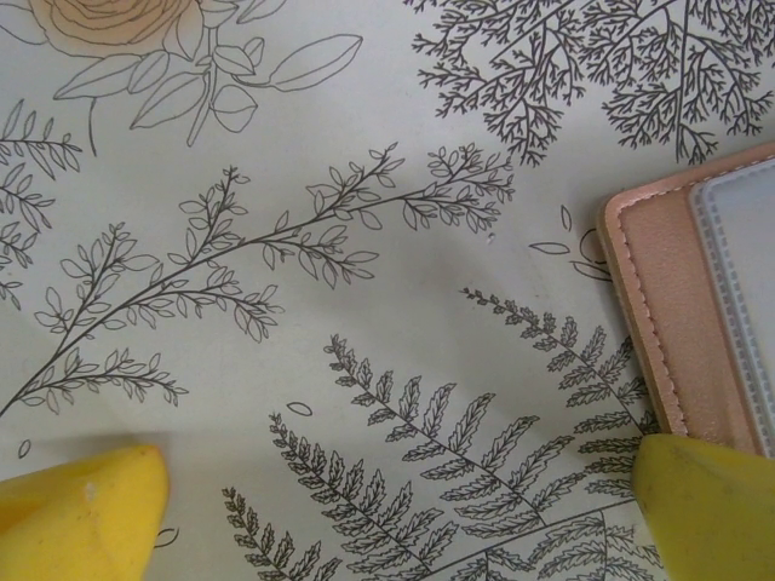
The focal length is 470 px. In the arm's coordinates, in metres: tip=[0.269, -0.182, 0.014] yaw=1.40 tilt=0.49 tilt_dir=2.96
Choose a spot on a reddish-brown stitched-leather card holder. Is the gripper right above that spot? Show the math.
Reddish-brown stitched-leather card holder: pixel (666, 281)
Going straight down, the gripper lands at: (400, 462)
Gap right in the picture ≈ 0.052 m
Gap up in the picture ≈ 0.035 m
Picture right, in the arm's axes = (cos(yaw), sin(yaw)) = (cos(1.40), sin(1.40)) = (0.170, 0.985)
Picture up, in the arm's axes = (-sin(yaw), cos(yaw)) = (-0.985, 0.170)
Move = gap right × picture right + gap up × picture up = 0.052 × (0.170, 0.985) + 0.035 × (-0.985, 0.170) = (-0.026, 0.057) m
New position = tip + move = (0.269, -0.182) + (-0.026, 0.057) = (0.243, -0.125) m
Distance to move = √((-0.026)² + 0.057²) = 0.063 m
Lined up (within 0.02 m)? 0.063 ≥ 0.02, so no
